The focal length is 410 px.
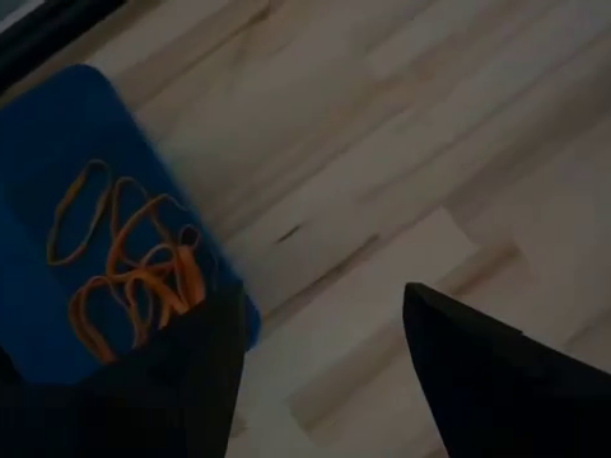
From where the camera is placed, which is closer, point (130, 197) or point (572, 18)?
point (130, 197)

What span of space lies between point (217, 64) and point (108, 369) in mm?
267

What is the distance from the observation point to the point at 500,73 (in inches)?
11.89

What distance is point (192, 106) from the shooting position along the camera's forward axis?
0.286m

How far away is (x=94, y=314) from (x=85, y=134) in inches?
4.90

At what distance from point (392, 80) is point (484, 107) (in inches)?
2.72

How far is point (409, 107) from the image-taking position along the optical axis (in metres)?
0.296

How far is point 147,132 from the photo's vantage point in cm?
28.2

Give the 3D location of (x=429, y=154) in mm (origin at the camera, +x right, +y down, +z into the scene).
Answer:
(88, -53, 296)

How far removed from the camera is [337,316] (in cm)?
28.8

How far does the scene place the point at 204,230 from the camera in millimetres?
282

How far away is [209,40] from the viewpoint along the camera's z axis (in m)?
0.288

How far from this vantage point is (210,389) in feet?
0.241

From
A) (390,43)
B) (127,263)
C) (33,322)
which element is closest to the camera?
(33,322)

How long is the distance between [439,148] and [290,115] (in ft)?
0.356

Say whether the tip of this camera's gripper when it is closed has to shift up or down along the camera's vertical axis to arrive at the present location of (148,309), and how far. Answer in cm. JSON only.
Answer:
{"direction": "down", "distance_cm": 3.5}

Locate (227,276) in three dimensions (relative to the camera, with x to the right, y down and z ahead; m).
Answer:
(-0.054, 0.033, 0.281)

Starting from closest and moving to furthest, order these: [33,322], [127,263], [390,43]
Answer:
[33,322] < [127,263] < [390,43]

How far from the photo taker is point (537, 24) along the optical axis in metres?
0.305

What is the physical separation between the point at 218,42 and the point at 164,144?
0.081 m

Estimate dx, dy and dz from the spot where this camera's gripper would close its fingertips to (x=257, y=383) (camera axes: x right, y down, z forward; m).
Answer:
(-0.040, 0.087, 0.173)

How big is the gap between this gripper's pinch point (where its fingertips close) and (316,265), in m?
0.179

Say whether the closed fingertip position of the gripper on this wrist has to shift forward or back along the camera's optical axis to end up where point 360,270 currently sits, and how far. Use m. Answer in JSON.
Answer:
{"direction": "forward", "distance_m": 0.181}

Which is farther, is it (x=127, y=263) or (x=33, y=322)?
(x=127, y=263)

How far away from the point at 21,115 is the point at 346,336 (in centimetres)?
24.5

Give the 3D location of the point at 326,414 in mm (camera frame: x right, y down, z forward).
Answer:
(14, 129, 285)

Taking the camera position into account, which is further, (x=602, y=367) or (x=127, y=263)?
(x=602, y=367)
